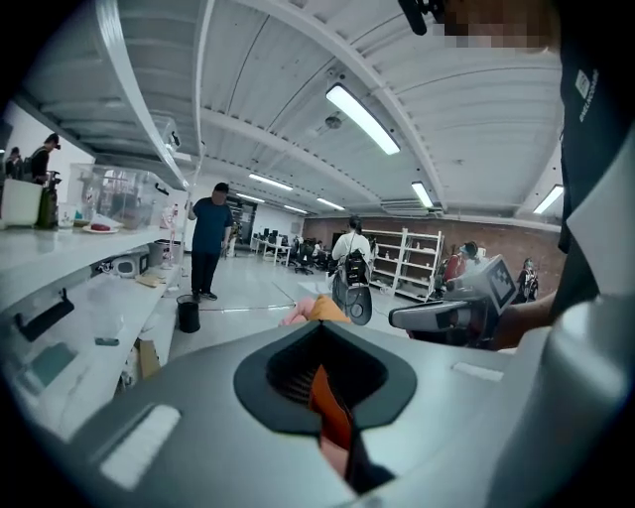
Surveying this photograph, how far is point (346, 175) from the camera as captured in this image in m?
3.359

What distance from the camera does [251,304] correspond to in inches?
84.54

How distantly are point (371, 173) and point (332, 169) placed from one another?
86.4cm

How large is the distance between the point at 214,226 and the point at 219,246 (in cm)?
30.1

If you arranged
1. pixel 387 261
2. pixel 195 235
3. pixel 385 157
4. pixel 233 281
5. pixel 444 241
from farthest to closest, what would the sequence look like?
pixel 387 261 > pixel 444 241 > pixel 233 281 > pixel 385 157 > pixel 195 235

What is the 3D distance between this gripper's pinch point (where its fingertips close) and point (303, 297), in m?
2.182

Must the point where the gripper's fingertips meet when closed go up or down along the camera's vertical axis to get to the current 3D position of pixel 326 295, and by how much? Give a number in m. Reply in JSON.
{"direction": "down", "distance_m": 0.598}

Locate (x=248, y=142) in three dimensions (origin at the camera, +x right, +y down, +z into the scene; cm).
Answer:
(-141.5, -216.7, 248.3)

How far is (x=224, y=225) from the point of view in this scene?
1.925m

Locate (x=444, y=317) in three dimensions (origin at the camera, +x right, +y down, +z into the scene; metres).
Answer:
(0.160, 0.087, 0.147)

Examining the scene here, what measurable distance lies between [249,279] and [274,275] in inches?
32.21

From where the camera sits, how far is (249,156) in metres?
3.052

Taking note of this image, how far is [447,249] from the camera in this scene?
10.860 feet

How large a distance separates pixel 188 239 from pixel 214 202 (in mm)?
3525

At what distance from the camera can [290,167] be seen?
342.3 cm

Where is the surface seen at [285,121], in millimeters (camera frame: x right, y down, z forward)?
(-516, -1979, 1868)

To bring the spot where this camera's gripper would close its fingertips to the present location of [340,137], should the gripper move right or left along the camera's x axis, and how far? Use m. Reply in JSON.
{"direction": "right", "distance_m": 0.351}

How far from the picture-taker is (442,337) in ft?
0.513

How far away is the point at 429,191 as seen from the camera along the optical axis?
3.028 meters

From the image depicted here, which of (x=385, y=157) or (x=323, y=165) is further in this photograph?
(x=323, y=165)

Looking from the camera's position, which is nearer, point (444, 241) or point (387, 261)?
point (444, 241)

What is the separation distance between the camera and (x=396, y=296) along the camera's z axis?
3934mm

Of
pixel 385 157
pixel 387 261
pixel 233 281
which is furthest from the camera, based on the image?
pixel 387 261

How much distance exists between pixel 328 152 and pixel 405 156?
139.7 centimetres

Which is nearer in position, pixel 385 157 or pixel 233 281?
pixel 385 157

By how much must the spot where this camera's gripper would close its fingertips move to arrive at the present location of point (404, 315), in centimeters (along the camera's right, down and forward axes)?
(10.7, 3.5, 6.6)

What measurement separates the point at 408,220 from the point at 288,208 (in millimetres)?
4368
